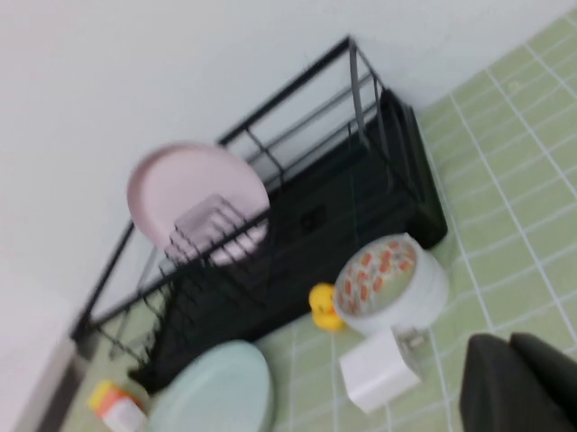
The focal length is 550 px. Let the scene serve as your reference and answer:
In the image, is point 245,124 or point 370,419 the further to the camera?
point 245,124

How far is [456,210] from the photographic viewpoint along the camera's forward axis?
50.3 cm

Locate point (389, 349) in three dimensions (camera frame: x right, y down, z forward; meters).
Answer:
(0.078, 0.093, 0.417)

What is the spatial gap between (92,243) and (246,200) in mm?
341

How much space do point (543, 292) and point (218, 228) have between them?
1.337 feet

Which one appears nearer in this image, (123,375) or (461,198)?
(461,198)

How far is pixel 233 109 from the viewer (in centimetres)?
74.9

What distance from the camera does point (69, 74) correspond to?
0.726 metres

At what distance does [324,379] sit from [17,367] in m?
0.728

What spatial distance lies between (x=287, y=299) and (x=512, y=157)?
0.832ft

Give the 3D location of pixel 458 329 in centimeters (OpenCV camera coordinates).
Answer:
(13.0, 7.7, 41.7)

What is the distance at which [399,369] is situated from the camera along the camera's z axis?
402 millimetres

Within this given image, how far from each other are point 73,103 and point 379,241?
19.08 inches

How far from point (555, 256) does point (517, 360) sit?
0.340m

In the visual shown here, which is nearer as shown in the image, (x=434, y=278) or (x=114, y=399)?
(x=434, y=278)

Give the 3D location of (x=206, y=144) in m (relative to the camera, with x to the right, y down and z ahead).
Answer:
(-0.097, -0.102, 0.663)

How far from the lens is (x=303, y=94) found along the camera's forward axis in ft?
2.412

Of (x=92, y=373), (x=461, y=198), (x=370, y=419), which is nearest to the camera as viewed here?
(x=370, y=419)

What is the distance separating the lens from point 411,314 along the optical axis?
43.5 centimetres

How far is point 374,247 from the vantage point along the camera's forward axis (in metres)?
0.505

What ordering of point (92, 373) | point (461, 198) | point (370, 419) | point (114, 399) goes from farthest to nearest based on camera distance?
point (92, 373), point (114, 399), point (461, 198), point (370, 419)

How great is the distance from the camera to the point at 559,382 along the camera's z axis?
93 mm

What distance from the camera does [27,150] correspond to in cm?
79.7
